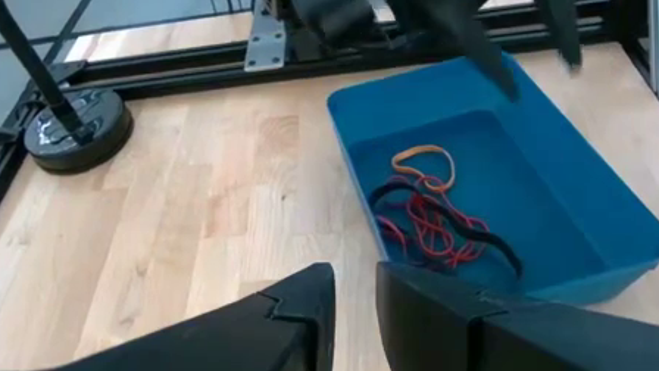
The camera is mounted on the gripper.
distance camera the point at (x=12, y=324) About 41.3 cm
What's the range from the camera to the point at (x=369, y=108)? About 48.6 cm
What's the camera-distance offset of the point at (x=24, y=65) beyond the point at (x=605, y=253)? About 12.1 cm
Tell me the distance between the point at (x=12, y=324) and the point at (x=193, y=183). About 21.2 cm
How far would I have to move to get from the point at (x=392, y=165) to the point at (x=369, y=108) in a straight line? About 6.2 cm
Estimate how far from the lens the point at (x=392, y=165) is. About 48.0 cm
